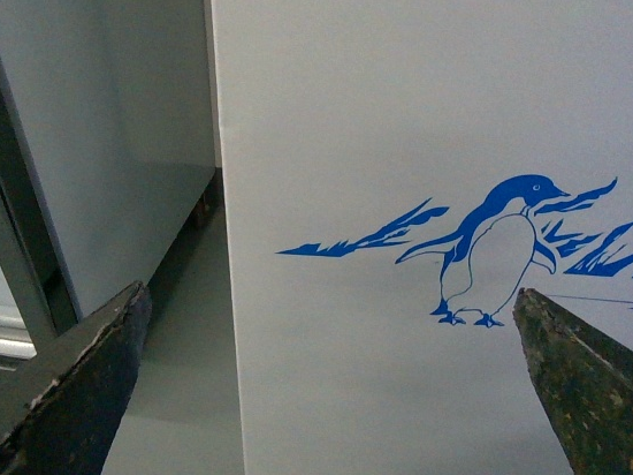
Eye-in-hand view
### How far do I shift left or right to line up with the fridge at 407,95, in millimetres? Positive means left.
-50

